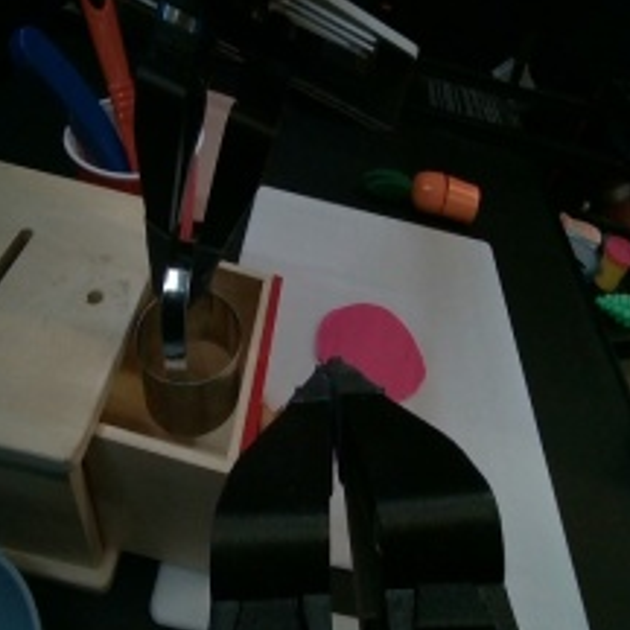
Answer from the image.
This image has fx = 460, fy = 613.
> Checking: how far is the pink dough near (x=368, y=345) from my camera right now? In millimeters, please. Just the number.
343
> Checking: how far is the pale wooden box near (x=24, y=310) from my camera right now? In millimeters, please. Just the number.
205
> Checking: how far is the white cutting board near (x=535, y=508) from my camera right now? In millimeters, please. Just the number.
294
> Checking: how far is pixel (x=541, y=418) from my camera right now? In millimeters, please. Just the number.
338
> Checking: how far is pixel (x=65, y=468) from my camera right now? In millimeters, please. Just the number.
174
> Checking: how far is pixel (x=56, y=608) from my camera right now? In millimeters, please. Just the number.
220
